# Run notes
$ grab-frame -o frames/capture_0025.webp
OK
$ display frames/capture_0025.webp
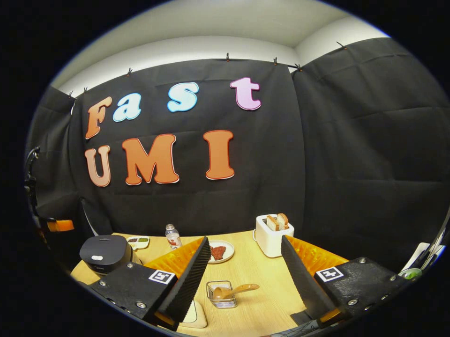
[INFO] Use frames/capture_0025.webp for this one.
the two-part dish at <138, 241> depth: 28 inches
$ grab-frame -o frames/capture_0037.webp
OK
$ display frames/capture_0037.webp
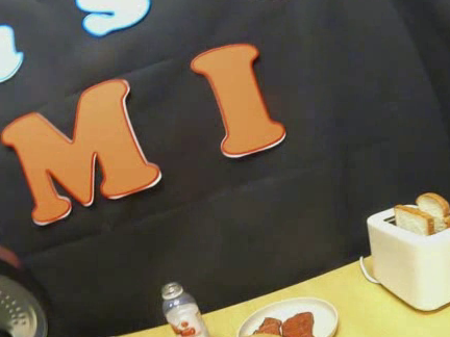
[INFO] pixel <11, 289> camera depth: 14 inches
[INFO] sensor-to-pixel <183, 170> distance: 31 inches
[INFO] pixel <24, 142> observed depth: 30 inches
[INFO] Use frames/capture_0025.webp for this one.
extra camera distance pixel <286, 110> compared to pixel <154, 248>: 8 inches
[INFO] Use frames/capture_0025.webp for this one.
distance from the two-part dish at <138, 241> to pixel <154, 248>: 6 inches
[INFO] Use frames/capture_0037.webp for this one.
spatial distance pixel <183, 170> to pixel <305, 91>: 15 inches
